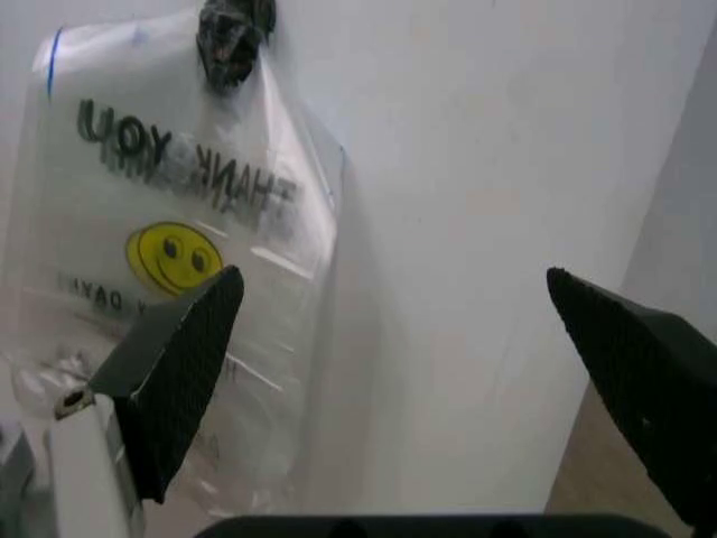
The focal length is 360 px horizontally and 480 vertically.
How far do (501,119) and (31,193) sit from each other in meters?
0.52

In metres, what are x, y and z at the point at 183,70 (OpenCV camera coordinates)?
(-0.188, -0.165, 0.393)

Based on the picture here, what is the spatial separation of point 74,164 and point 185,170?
110 millimetres

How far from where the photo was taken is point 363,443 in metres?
0.48

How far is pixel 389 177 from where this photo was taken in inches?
17.19

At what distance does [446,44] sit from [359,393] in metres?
0.34

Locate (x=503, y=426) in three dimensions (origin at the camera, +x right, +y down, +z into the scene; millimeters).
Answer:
(196, 153, 482)

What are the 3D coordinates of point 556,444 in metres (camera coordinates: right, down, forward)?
(0.269, 0.173, 0.486)

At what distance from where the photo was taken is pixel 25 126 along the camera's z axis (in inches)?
14.44

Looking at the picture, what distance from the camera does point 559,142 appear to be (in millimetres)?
432

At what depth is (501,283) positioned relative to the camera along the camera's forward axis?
0.46 metres

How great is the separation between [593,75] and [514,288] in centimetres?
20.6

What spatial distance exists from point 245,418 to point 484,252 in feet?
1.02

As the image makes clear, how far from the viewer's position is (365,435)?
483 millimetres

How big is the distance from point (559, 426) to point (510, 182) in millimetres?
254

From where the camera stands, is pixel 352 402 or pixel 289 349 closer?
pixel 289 349

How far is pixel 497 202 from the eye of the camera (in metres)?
0.44

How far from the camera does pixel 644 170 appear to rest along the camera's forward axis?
1.433ft

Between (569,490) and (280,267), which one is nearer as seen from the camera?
(280,267)

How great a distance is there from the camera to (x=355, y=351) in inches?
18.33
